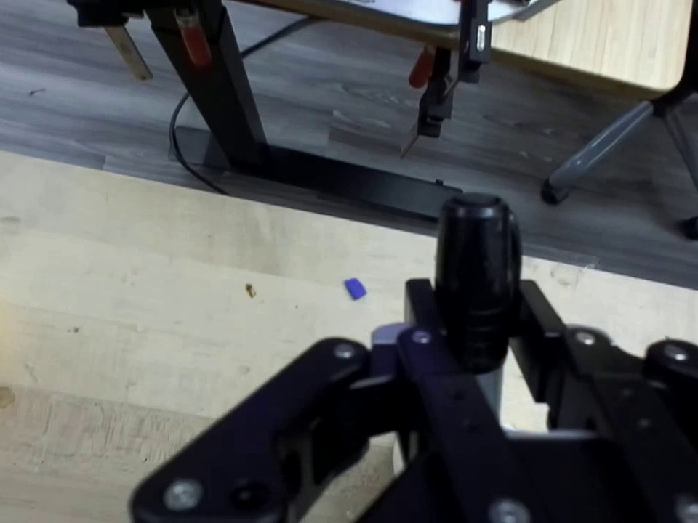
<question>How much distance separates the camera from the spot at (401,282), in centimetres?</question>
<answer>34.4</answer>
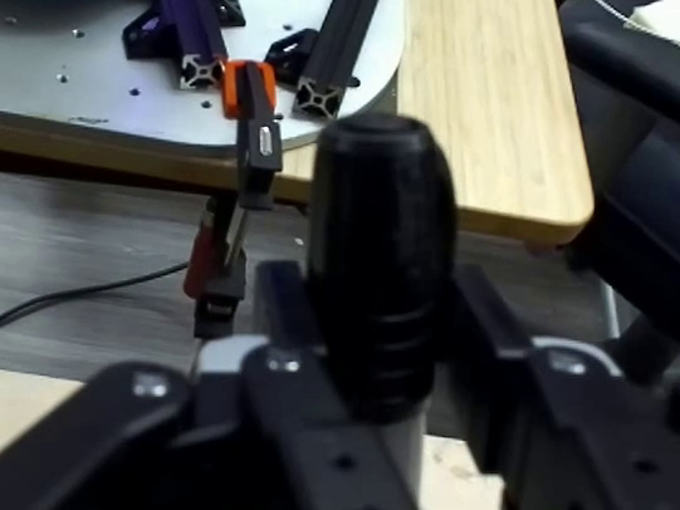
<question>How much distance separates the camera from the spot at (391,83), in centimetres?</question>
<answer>55.2</answer>
